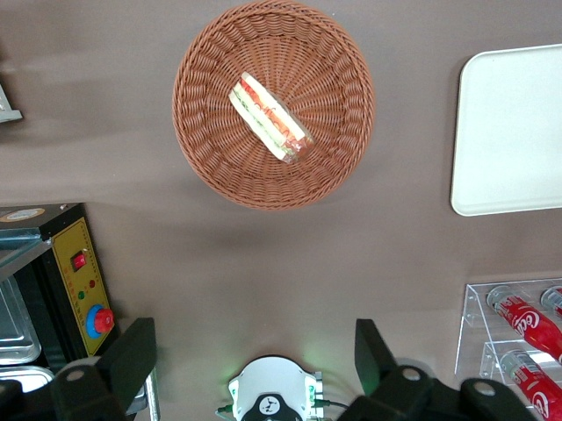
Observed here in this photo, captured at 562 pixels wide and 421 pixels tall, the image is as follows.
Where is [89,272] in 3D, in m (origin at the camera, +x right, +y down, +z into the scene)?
(-0.341, 0.101, 0.594)

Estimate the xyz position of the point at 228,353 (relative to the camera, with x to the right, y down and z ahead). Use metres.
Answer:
(-0.115, 0.291, 0.715)

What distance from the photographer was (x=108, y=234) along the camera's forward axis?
61.7 cm

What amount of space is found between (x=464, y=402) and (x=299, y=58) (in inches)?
19.58

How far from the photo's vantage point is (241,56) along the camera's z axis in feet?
1.649

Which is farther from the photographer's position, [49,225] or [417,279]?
[417,279]

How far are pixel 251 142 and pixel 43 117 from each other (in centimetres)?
33.7

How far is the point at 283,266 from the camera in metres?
0.643

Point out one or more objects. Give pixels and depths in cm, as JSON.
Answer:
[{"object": "sandwich", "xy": [270, 118], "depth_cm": 45.2}]

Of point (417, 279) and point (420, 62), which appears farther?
point (417, 279)

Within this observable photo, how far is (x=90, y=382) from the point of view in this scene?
101 mm

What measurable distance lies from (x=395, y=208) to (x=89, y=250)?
1.793ft

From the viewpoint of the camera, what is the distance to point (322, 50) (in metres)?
0.494

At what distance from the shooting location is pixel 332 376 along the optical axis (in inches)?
29.11

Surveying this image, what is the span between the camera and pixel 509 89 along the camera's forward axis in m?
0.533

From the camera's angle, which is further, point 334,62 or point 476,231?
point 476,231

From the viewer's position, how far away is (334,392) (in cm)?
75.6

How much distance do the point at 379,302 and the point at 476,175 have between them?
0.293m
